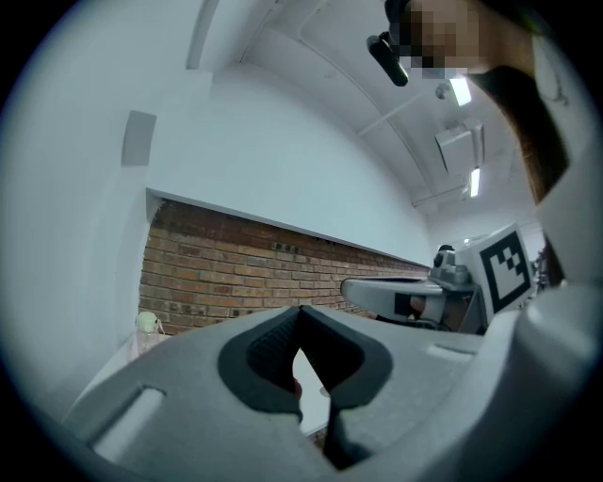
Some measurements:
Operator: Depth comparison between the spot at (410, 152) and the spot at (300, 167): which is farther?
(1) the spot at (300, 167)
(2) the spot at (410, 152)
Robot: (2) the spot at (410, 152)
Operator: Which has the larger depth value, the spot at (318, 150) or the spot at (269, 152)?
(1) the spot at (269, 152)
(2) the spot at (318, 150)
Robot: (2) the spot at (318, 150)
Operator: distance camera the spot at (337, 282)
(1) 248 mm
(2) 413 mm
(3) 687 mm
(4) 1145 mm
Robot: (4) 1145 mm
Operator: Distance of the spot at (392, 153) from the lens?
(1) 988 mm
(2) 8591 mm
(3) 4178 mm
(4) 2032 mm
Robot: (4) 2032 mm
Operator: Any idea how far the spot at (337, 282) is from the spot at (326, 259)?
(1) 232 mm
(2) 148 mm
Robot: (1) 232 mm
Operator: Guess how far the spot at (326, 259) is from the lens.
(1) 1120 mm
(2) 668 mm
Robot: (1) 1120 mm
